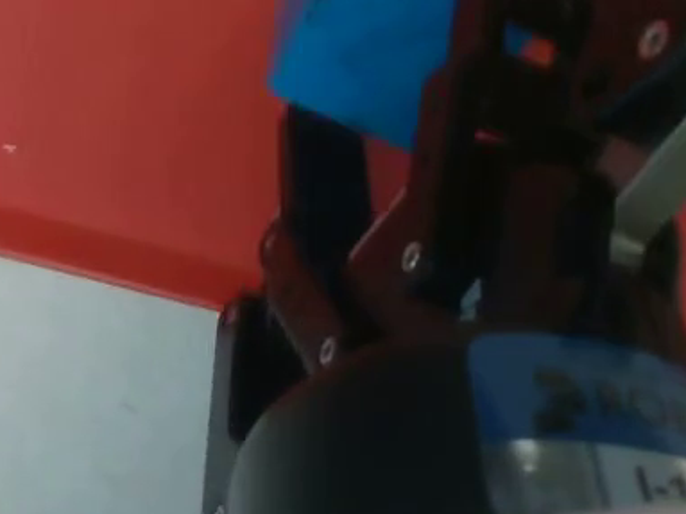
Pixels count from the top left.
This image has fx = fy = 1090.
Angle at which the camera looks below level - 51 deg
